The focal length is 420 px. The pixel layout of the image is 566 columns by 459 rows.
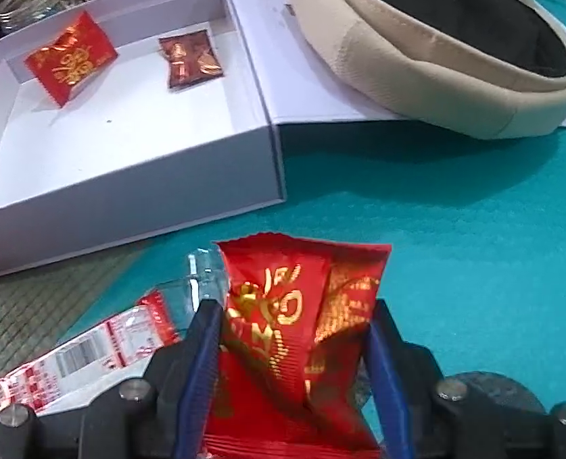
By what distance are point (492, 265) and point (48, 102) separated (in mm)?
357

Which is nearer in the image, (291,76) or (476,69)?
(476,69)

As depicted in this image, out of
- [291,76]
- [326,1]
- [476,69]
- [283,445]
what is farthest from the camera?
[291,76]

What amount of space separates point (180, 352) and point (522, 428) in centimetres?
7.8

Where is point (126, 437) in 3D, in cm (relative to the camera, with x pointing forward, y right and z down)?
(6.7, -2.9, 3.9)

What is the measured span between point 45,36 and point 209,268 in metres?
0.288

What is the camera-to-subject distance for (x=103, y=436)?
65 mm

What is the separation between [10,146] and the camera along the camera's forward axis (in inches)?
11.25

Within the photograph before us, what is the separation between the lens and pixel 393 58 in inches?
6.48

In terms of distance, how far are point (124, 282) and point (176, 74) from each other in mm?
163

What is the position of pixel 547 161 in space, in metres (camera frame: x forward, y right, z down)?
(0.225, 0.170, -0.041)

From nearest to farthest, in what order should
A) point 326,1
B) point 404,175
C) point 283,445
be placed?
point 283,445
point 326,1
point 404,175

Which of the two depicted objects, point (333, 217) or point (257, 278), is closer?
point (257, 278)

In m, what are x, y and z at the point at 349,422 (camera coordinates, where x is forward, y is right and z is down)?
(0.105, 0.018, 0.054)

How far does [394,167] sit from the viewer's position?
0.771 ft

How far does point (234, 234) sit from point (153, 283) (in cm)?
5.1

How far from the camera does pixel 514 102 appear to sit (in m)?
0.164

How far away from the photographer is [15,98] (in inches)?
12.71

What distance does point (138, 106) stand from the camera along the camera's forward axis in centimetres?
28.8

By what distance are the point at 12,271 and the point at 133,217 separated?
101mm

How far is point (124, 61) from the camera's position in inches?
12.75

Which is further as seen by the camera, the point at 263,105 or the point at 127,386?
the point at 263,105

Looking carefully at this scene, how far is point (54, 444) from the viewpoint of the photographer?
0.218 ft
